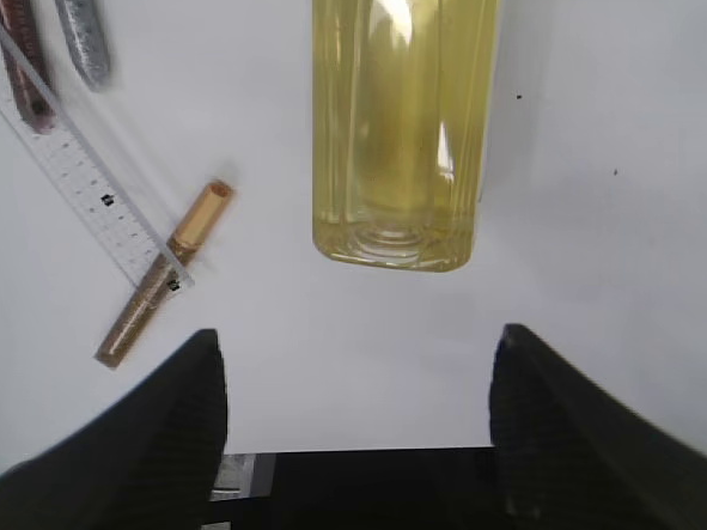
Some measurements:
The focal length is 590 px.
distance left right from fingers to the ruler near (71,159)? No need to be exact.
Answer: Best guess: 125 mm left.
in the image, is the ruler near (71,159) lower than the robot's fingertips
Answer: No.
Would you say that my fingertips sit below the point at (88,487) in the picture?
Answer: No.
